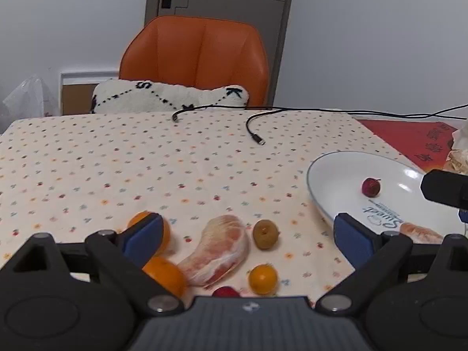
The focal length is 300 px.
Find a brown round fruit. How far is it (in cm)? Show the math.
Pixel: (266, 234)
Endpoints: (265, 219), (265, 250)
Apparent size = 250 − 219 = 31 px
Actual size ≈ 2.9 cm
Depth = focal length × actual size / apparent size = 300 × 2.9 / 31 = 28.1 cm
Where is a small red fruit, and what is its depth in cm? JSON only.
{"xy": [371, 186], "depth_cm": 35.3}
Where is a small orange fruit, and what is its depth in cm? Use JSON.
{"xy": [263, 279], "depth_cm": 21.2}
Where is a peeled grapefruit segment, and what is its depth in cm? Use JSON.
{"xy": [219, 251], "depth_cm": 23.1}
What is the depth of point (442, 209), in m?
0.314
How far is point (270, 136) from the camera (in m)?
0.499
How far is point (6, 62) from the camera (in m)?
1.206
